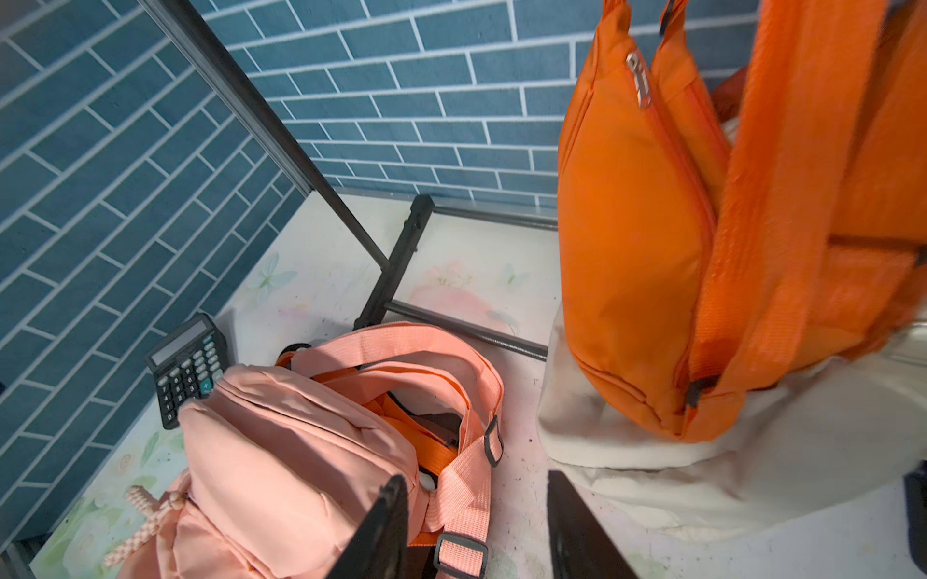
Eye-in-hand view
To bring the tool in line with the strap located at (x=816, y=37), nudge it right.
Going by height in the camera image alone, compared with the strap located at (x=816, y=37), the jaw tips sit lower.
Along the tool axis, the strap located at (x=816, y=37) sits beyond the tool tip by 0.053m.
